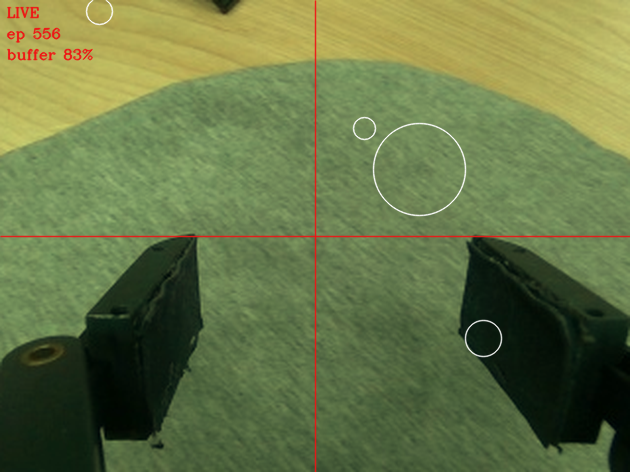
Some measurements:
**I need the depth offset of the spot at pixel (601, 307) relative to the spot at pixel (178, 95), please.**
-7.4 centimetres.

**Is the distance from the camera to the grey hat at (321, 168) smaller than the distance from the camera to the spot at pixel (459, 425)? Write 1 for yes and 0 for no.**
0

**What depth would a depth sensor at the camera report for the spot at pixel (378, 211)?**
13.6 centimetres.

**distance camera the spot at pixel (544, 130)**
15.6 centimetres.

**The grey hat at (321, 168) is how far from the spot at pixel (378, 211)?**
2.3 centimetres.

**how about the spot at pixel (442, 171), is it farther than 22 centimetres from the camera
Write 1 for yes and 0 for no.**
0

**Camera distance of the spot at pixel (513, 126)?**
15.5 centimetres.

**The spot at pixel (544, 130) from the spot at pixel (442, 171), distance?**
4.4 centimetres.

